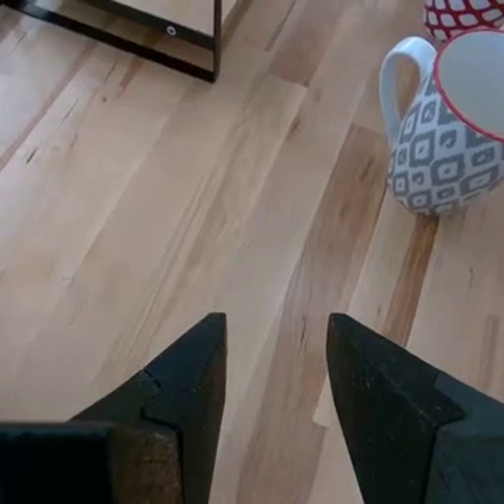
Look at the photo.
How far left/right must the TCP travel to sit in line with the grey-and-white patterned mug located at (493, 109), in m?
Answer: right by 0.153 meters
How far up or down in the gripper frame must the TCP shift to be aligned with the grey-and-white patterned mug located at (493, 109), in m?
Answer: up by 0.045 meters
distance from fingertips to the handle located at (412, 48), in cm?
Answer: 24.0 centimeters
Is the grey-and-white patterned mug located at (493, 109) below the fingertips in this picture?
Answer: no
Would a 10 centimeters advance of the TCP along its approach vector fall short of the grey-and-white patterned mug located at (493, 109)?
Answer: yes
